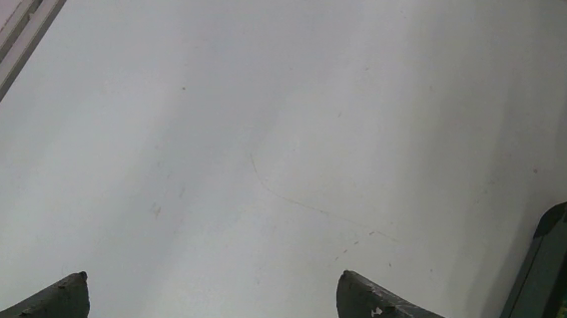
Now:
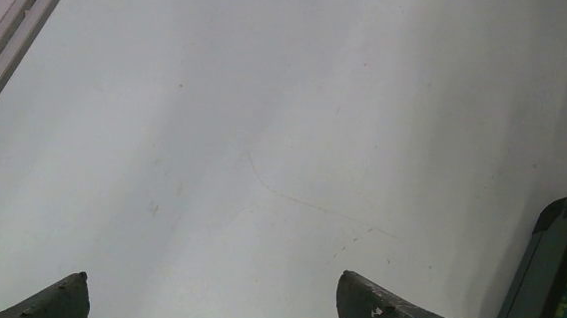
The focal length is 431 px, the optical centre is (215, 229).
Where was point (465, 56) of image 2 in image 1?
[466, 61]
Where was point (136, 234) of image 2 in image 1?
[138, 236]
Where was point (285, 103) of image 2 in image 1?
[288, 106]
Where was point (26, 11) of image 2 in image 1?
[31, 14]
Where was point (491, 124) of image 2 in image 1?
[492, 128]
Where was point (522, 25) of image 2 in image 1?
[523, 30]
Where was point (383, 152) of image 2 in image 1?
[385, 155]
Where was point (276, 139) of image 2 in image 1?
[278, 142]
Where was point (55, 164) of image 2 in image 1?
[58, 166]
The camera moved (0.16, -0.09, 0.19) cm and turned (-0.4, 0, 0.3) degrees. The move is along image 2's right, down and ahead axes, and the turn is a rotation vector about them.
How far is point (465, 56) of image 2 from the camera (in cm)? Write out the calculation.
Same point in image 1: (466, 61)
Lens distortion: small
Without the rotation = (466, 61) rotated by (0.4, 0, -0.3) degrees = (466, 56)
Parallax in x = 466 − 465 = 1 px, too small to triangulate
Depth by eye ≈ 47.9 cm
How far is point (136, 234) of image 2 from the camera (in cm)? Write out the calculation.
Same point in image 1: (138, 236)
Lens distortion: small
Without the rotation = (138, 236) rotated by (0.4, 0, -0.3) degrees = (138, 233)
Parallax in x = 138 − 136 = 2 px, too small to triangulate
Depth by eye ≈ 37.8 cm
